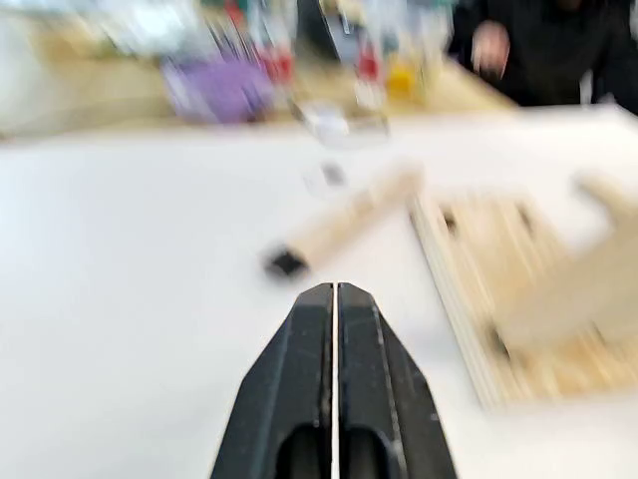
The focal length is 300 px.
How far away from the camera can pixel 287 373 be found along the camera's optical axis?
0.061 meters

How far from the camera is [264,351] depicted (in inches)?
2.62

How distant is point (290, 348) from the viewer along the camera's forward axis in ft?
0.214

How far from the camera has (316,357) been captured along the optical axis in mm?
63

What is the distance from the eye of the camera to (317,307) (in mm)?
76

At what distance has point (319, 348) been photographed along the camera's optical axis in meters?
0.065

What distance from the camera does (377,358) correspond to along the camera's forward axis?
0.208ft

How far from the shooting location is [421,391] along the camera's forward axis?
2.36 inches

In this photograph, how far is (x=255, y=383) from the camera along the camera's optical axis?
0.060 m

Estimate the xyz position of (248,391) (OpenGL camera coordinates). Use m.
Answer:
(-0.016, -0.025, -0.060)
